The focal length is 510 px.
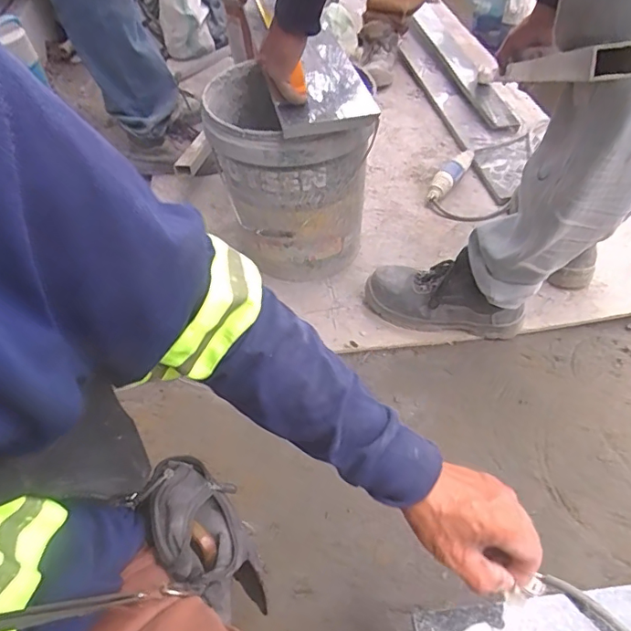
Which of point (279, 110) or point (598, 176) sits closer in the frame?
point (598, 176)

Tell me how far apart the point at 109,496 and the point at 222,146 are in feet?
2.247

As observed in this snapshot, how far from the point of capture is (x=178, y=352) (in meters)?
0.373

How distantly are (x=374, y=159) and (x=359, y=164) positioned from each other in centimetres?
44.4

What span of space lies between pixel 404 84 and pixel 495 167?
21.94 inches

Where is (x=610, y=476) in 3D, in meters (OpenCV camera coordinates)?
(0.455, 0.249, 0.743)

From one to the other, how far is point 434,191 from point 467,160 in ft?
0.498

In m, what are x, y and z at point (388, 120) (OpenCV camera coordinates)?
(0.215, -0.547, 1.534)

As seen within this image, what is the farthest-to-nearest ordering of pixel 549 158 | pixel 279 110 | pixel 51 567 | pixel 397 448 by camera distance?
1. pixel 279 110
2. pixel 549 158
3. pixel 397 448
4. pixel 51 567

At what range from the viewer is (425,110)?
1567 mm

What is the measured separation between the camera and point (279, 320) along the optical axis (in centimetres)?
41.1

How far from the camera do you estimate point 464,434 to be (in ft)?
2.672

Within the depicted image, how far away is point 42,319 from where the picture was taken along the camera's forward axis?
24.1 centimetres

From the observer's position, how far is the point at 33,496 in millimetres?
297

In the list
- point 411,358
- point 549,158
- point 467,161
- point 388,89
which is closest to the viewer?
point 549,158

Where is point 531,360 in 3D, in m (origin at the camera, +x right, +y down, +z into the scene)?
(0.395, 0.085, 0.908)

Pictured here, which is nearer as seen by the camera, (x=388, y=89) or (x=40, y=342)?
(x=40, y=342)

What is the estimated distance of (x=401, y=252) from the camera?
43.45 inches

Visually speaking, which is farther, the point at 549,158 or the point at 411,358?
the point at 411,358

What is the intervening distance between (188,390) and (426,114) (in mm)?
1103

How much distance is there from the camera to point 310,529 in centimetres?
70.5

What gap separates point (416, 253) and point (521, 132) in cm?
53.4

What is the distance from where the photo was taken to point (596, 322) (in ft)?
3.131
